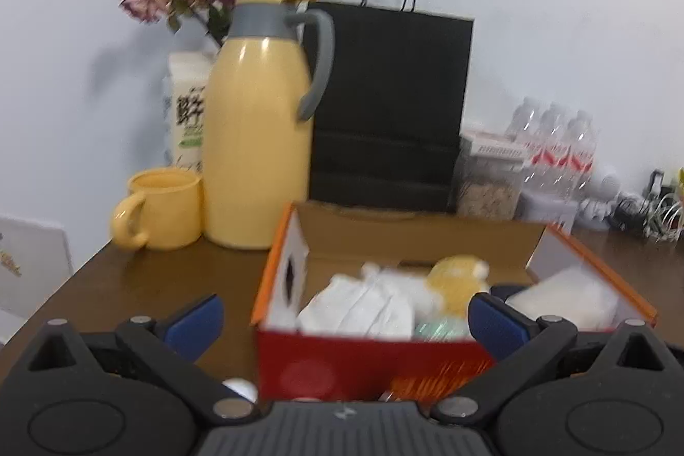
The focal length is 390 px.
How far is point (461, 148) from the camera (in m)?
0.561
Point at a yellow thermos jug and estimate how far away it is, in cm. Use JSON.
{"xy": [261, 95], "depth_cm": 40.5}
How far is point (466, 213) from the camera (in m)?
0.594
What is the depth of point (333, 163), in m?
0.579
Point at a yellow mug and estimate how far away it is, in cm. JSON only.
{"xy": [158, 216], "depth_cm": 41.2}
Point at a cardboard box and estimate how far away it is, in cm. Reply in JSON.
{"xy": [321, 242], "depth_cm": 44.2}
